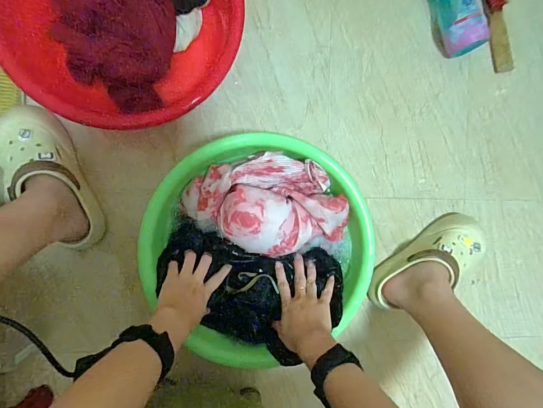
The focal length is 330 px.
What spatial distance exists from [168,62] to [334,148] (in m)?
0.349

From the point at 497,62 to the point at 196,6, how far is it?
1.963 ft

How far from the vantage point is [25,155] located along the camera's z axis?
20.35 inches

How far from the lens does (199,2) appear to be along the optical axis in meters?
0.568

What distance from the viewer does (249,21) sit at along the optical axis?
2.053 ft

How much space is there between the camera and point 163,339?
358mm

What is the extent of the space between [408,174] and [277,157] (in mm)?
313

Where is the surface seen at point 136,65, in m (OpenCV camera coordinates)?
(-0.239, -0.244, 0.574)

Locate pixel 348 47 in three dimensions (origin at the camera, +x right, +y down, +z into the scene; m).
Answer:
(0.151, -0.307, 0.640)

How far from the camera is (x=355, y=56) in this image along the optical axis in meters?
0.643

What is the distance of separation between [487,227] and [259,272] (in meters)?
0.480

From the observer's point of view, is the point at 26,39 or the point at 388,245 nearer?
the point at 26,39

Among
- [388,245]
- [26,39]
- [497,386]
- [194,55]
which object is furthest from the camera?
[388,245]

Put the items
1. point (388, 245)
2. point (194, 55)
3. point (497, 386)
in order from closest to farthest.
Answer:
1. point (497, 386)
2. point (194, 55)
3. point (388, 245)

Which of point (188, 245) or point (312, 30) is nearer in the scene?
point (188, 245)

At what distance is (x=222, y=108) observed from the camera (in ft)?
2.057

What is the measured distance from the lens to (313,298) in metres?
0.523

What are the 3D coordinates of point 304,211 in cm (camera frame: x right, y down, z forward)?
(5.3, 1.3, 52.6)

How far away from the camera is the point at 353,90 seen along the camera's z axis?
647 mm

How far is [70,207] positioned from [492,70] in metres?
0.837

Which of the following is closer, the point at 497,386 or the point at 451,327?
the point at 497,386

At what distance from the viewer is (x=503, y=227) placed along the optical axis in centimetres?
67.4

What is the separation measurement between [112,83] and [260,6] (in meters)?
0.311
